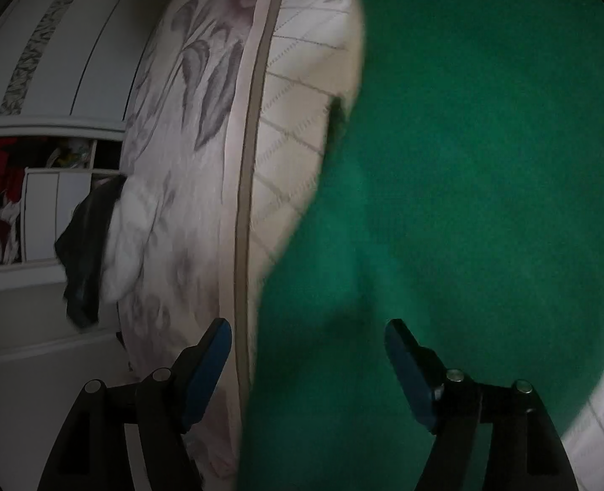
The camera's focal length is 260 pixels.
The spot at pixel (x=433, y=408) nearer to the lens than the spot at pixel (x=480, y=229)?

yep

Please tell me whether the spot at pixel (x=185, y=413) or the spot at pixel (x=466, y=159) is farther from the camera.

the spot at pixel (x=466, y=159)

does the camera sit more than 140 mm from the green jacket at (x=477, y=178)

nope

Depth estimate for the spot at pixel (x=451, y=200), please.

~105 mm

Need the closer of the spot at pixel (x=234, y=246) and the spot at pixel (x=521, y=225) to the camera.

the spot at pixel (x=521, y=225)

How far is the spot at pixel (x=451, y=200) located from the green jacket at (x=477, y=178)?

~17 mm

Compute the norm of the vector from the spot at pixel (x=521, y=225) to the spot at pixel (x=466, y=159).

~40 mm

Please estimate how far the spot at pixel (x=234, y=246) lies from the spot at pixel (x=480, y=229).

~158 mm

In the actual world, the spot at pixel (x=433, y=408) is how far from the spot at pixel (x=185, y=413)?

~76 mm

